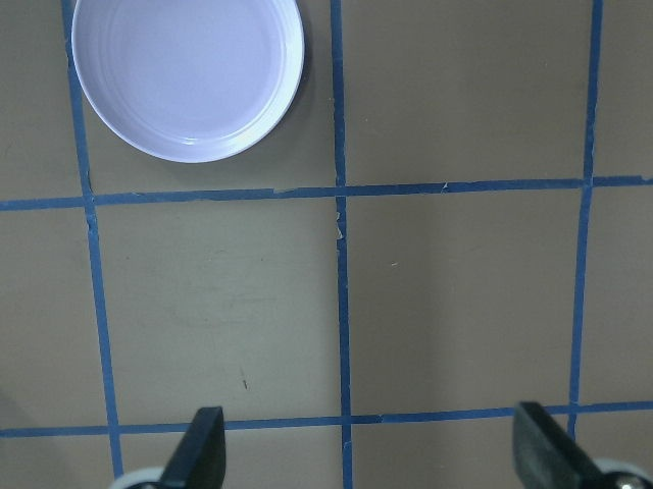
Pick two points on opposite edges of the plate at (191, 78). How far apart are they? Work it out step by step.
True size ≈ 19.0 cm
Edge pixels: (81, 81), (298, 81)
Size in pixels = 298 − 81 = 217 px
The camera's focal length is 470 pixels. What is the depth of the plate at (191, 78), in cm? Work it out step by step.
Distance = focal length × true size / size in pixels = 470 × 19.0 / 217 = 41.2 cm
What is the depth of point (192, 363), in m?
0.486
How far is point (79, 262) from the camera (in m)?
0.466
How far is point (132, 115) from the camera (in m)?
0.431
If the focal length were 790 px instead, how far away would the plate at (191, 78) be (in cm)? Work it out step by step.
Distance = focal length × true size / size in pixels = 790 × 19.0 / 217 = 69.2 cm
